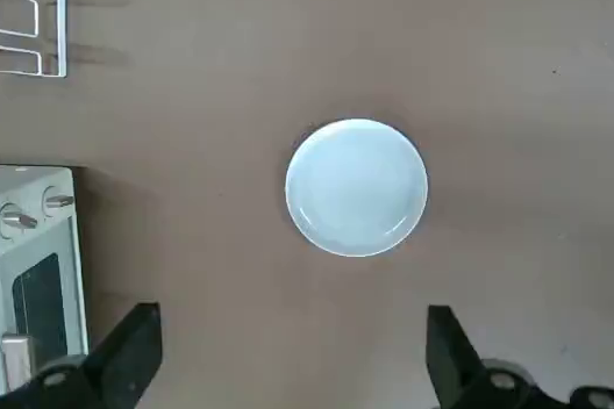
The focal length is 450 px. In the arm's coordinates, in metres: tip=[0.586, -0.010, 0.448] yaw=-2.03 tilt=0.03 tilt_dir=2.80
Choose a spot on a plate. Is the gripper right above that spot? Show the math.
Plate: pixel (356, 179)
Where the gripper would land: (318, 151)
Gap right in the image ≈ 0.049 m
Gap up in the image ≈ -0.039 m
Image right, in the arm's axes = (cos(yaw), sin(yaw)) = (cos(-2.03), sin(-2.03)) = (-0.443, -0.896)
Image up, in the arm's axes = (-sin(yaw), cos(yaw)) = (0.896, -0.443)
Move = gap right × image right + gap up × image up = 0.049 × (-0.443, -0.896) + (-0.039) × (0.896, -0.443) = (-0.057, -0.027) m
New position = tip + move = (0.586, -0.010) + (-0.057, -0.027) = (0.529, -0.037) m
Length of the move = √((-0.057)² + (-0.027)²) = 0.063 m
Lined up (within 0.02 m)? 0.063 ≥ 0.02, so no
